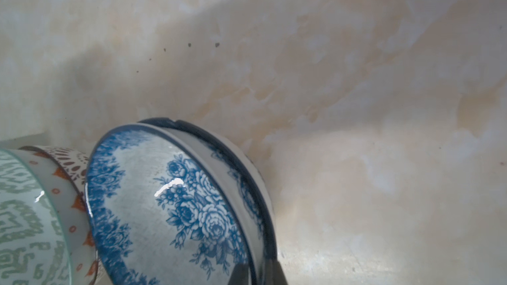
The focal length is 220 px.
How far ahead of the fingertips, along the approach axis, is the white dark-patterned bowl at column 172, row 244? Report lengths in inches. Roughly 1.4 in.
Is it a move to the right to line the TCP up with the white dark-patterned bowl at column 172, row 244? No.
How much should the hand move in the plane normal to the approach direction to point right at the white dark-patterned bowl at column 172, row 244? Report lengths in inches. Left by 2.0 in; down by 1.4 in.
